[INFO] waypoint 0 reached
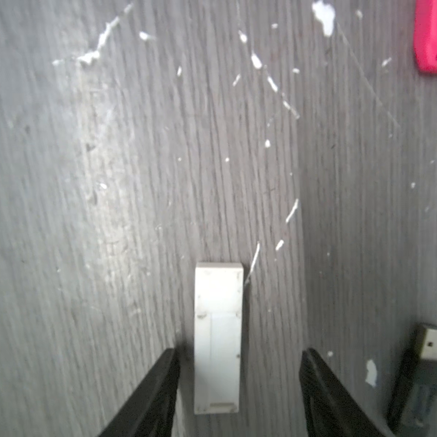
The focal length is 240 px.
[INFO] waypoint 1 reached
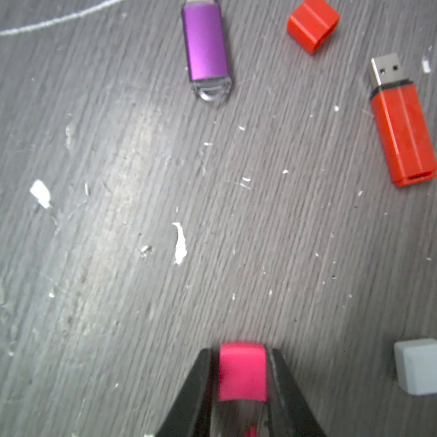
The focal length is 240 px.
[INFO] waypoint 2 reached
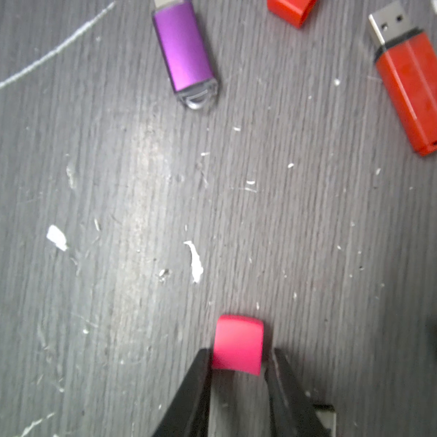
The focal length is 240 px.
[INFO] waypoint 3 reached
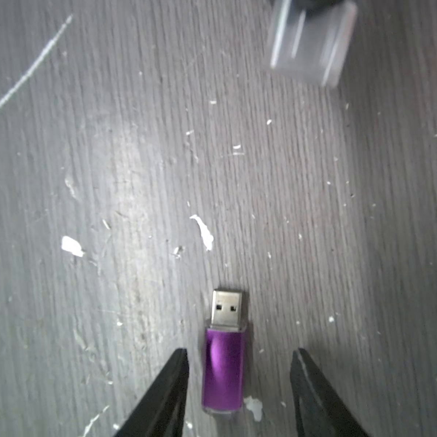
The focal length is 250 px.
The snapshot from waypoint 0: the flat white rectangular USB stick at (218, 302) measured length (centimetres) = 5.6
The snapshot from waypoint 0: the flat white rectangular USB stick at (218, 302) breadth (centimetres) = 1.8
